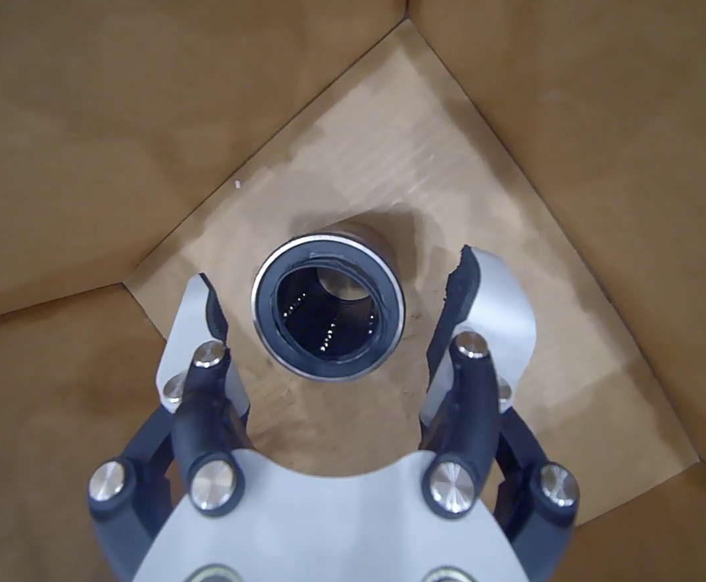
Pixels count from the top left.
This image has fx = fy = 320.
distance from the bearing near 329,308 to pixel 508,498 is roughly 10.2 centimetres
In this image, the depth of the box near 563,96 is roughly 8.7 centimetres.
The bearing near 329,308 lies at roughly 15.3 centimetres from the camera.
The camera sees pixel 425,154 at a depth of 15.0 centimetres.
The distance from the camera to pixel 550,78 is 8.7 centimetres.
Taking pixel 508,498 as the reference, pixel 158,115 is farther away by 2.0 centimetres.
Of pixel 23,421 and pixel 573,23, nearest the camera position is pixel 573,23.
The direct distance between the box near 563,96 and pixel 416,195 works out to 7.7 centimetres.
